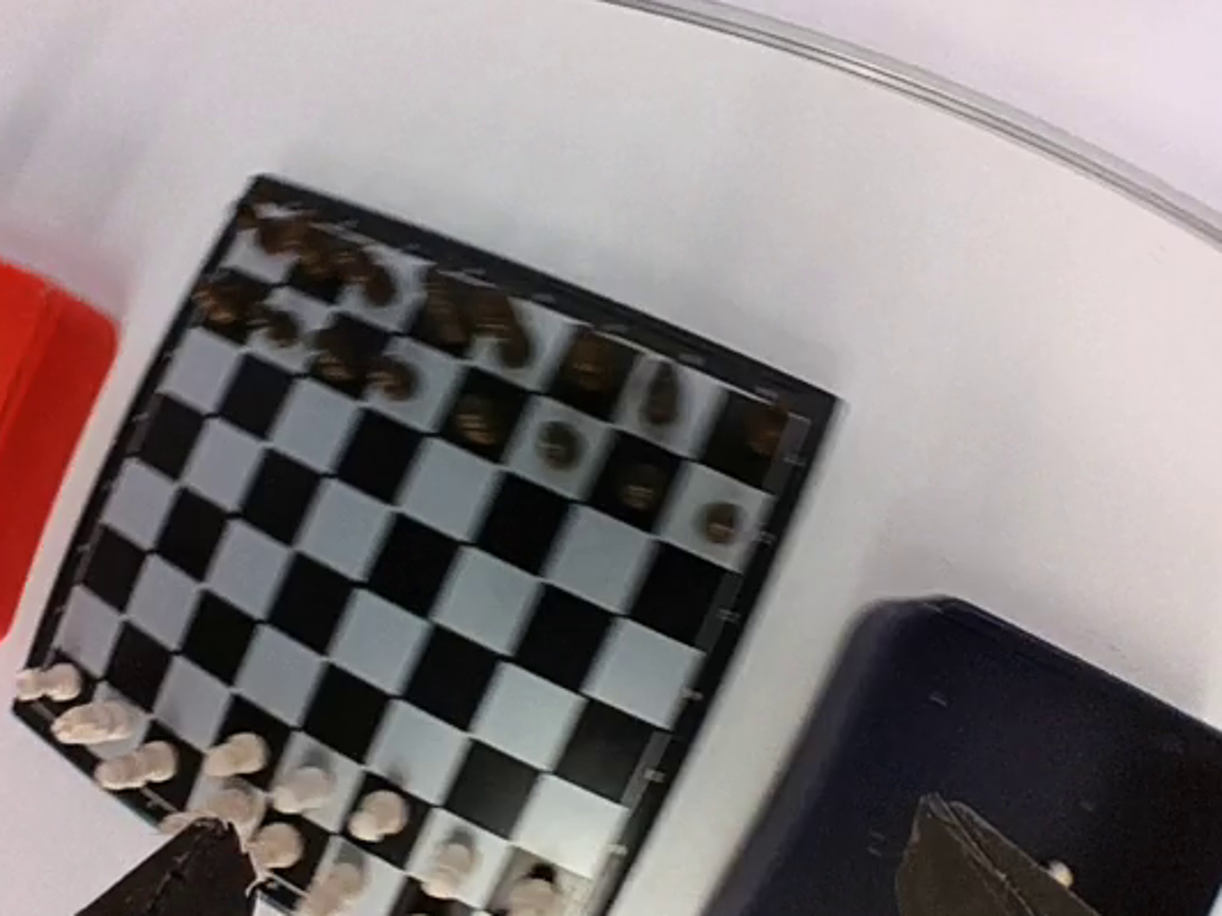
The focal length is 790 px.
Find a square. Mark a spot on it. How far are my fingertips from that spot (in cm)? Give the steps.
Where the fingertips would meet: pixel (574, 871), depth ~ 9.3 cm
Square: pixel (599, 560), depth ~ 29.0 cm
Ahead = object depth - fingertip depth = 29.0 - 9.3 = 19.7 cm
Right of the fingertips ~ 0.8 cm
Down from the fingertips ~ -1.8 cm
Distance = sqrt(ahead**2 + right**2 + down**2) = sqrt(19.7**2 + 0.8**2 + (-1.8)**2) = 19.8 cm
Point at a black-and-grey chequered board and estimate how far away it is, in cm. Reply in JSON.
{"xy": [449, 622], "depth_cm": 28.9}
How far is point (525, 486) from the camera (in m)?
0.296
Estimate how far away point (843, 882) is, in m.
0.273
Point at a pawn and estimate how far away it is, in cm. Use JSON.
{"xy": [378, 818], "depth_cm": 27.2}
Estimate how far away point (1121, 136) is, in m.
0.322
